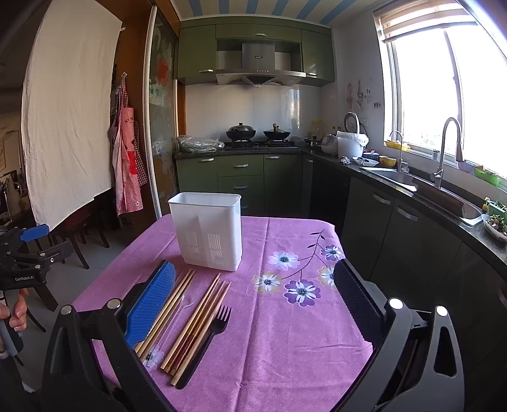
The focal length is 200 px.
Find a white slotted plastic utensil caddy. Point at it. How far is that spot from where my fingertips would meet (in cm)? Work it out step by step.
Where the fingertips would meet: pixel (253, 262), depth ≈ 12.9 cm
White slotted plastic utensil caddy: pixel (206, 221), depth ≈ 36.3 cm
Forward = object depth - fingertip depth = 36.3 - 12.9 = 23.4 cm
Right of the fingertips ≈ -8.6 cm
Down from the fingertips ≈ -1.4 cm
Distance = √(forward² + right² + down²) = √(23.4² + (-8.6)² + (-1.4)²) = 25.0 cm
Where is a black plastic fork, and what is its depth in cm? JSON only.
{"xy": [219, 324], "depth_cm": 28.1}
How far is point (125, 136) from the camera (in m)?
1.09
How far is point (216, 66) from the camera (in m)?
1.60
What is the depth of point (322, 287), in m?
0.35
